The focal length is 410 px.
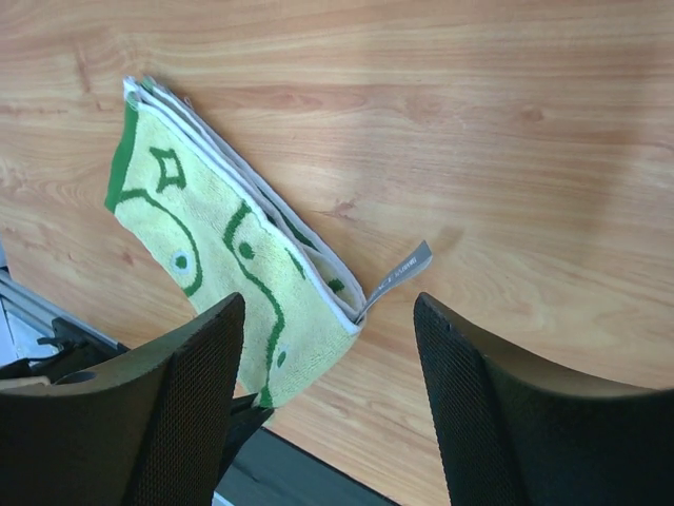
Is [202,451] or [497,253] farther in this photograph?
[497,253]

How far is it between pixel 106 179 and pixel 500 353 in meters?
0.392

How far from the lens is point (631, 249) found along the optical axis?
165mm

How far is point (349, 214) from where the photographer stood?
0.781 feet

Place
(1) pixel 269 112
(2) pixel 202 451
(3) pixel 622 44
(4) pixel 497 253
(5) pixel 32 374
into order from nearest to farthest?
(2) pixel 202 451 < (3) pixel 622 44 < (4) pixel 497 253 < (1) pixel 269 112 < (5) pixel 32 374

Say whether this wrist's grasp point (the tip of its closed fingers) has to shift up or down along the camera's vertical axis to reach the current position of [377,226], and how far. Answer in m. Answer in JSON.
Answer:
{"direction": "up", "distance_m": 0.034}

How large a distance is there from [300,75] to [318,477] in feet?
0.964

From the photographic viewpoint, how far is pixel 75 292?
0.495m

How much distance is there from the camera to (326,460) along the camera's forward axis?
0.313m

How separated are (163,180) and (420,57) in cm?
20.7

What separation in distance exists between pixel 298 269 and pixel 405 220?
7.1 centimetres

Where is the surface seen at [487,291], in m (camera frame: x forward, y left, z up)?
(0.204, -0.078, -0.020)

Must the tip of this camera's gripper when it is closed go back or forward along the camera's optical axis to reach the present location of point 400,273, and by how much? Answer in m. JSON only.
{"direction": "forward", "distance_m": 0.078}

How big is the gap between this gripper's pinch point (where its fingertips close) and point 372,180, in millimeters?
97

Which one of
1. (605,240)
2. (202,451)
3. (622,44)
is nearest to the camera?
(202,451)

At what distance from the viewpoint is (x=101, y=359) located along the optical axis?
0.473 metres

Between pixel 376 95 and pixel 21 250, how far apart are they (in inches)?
22.84

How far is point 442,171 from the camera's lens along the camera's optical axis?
20.0 cm

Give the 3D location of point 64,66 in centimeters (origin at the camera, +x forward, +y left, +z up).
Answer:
(36.6, 24.4, 16.8)

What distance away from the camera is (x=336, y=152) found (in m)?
0.231

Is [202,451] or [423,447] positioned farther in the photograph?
[423,447]

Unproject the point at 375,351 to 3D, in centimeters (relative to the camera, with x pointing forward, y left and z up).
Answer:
(25.6, -2.7, -6.3)

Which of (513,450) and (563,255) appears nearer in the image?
(513,450)

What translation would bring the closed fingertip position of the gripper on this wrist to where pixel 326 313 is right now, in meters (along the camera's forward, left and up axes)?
(0.087, 0.002, -0.016)

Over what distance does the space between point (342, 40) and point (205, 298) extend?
0.685 feet

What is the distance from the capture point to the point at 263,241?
258 millimetres

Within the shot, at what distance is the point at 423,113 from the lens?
0.197m
